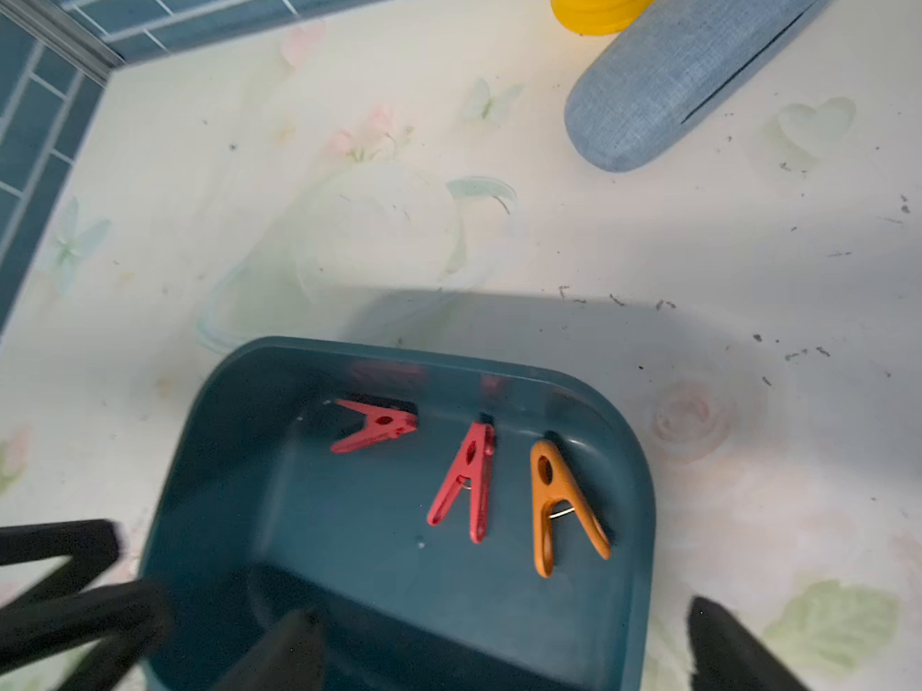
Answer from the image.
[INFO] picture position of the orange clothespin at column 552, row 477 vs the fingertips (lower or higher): higher
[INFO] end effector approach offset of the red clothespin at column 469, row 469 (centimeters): 14
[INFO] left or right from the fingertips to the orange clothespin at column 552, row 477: right
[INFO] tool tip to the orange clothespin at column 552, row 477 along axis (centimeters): 12
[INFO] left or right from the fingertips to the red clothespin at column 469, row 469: left
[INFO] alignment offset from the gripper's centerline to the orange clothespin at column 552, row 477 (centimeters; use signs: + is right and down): (3, 7)
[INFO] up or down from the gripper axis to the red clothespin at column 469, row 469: down
